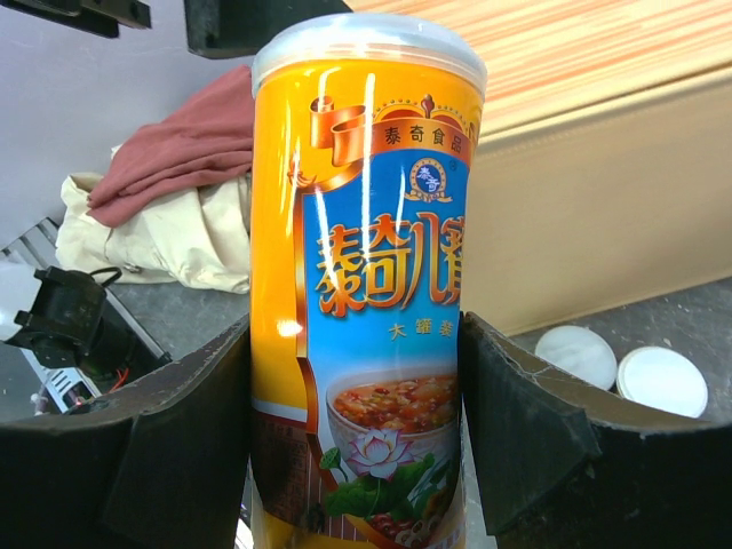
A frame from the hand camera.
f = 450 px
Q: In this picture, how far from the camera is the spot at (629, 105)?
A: 224 mm
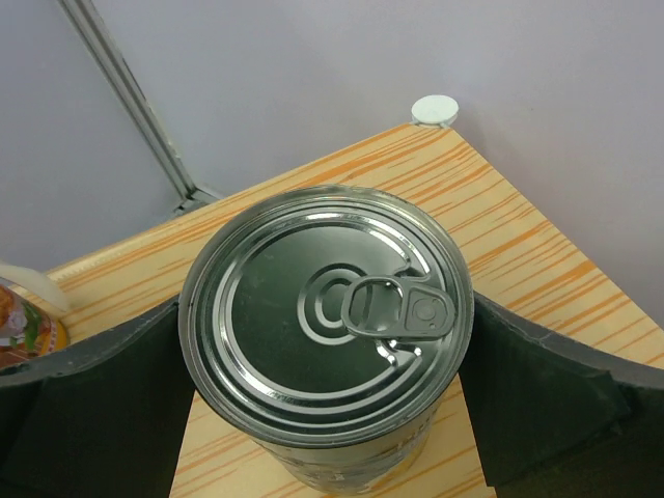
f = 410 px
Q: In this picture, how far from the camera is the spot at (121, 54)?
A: 649 mm
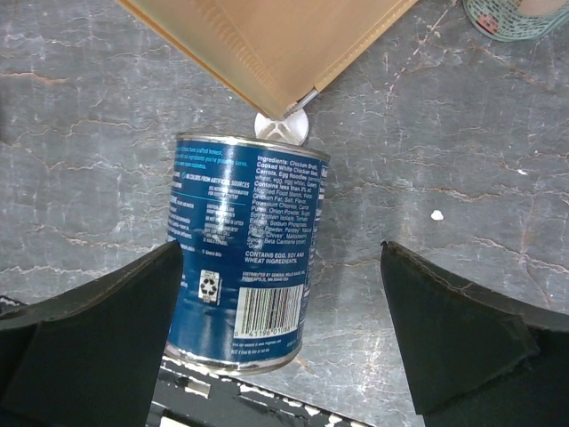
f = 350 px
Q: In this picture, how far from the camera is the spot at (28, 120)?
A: 270 mm
